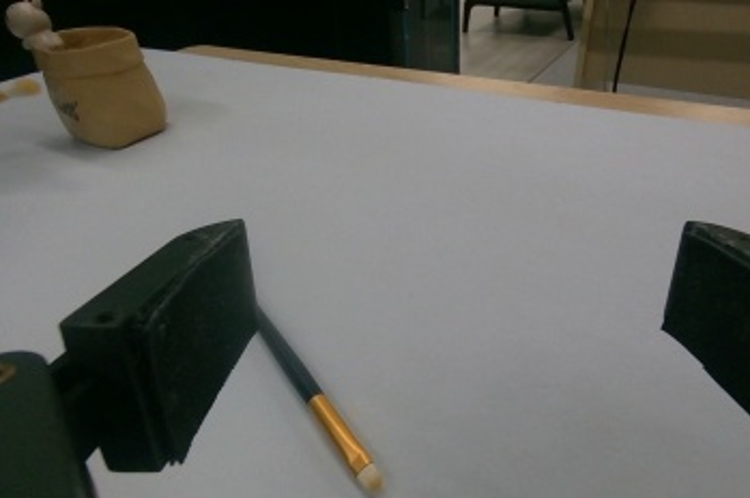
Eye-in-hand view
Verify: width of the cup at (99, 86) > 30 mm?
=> yes
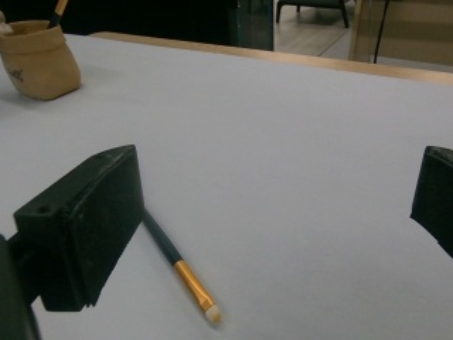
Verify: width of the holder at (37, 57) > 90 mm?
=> no
